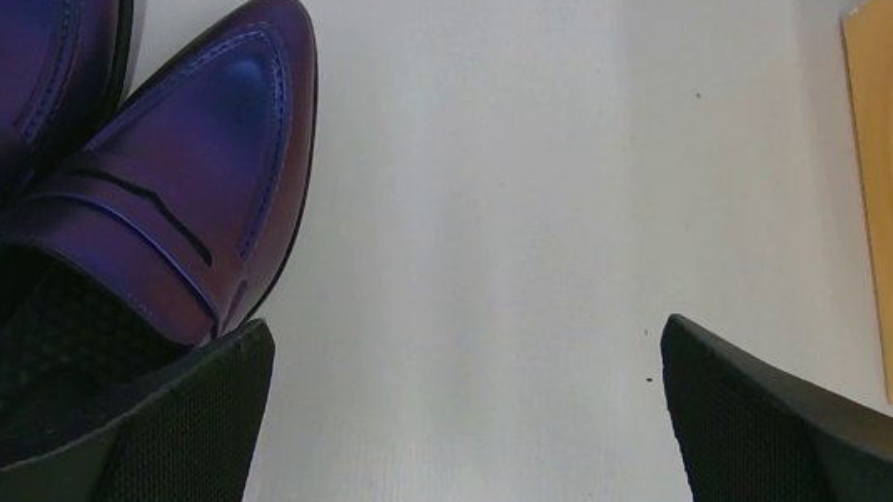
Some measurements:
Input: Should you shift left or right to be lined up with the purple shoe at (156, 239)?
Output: left
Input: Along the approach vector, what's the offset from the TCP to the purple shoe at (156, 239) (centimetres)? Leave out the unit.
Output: 7.8
